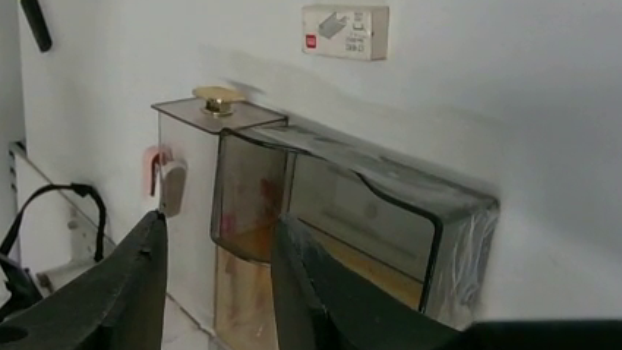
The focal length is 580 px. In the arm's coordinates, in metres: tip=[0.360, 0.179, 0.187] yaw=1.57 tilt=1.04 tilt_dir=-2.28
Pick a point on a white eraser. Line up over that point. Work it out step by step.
White eraser: pixel (338, 30)
Spot straight below the gripper: (559, 118)
Gap right in the image ≈ -0.122 m
Gap up in the image ≈ 0.035 m
Image right, in the arm's axes = (cos(yaw), sin(yaw)) = (cos(1.57), sin(1.57)) = (0.001, 1.000)
Image up, in the arm's axes = (-sin(yaw), cos(yaw)) = (-1.000, 0.001)
Move = gap right * image right + gap up * image up = -0.122 * (0.001, 1.000) + 0.035 * (-1.000, 0.001) = (-0.035, -0.122) m
Goal = tip + move = (0.360, 0.179) + (-0.035, -0.122) = (0.325, 0.057) m
Distance to move = sqrt((-0.035)^2 + (-0.122)^2) = 0.127 m
Lined up before the move (within 0.02 m)? 0.127 >= 0.02, so no
